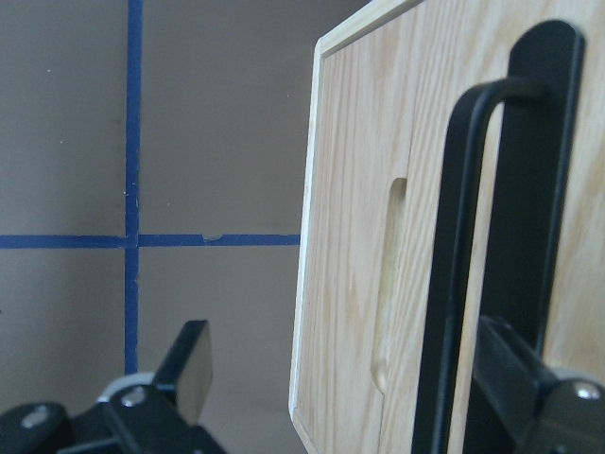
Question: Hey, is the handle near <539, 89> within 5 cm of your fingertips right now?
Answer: Nope

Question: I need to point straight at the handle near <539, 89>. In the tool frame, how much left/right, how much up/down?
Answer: 6.5 cm right / 8.5 cm up

